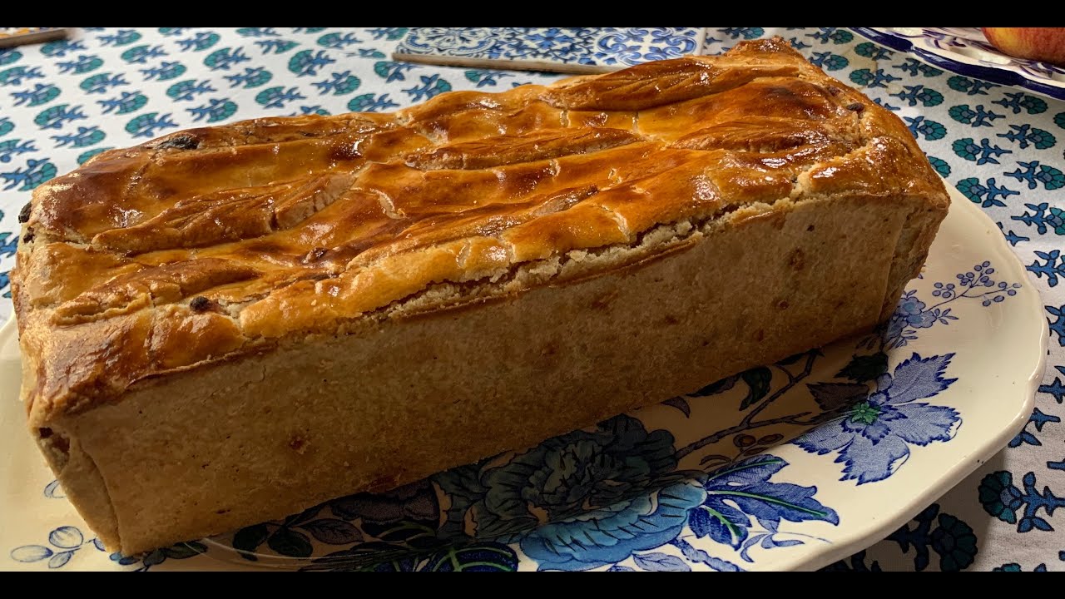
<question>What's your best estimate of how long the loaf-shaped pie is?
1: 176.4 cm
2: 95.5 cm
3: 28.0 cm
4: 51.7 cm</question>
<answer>3: 28.0 cm</answer>
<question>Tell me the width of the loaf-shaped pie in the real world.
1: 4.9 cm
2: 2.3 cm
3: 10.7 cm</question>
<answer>3: 10.7 cm</answer>
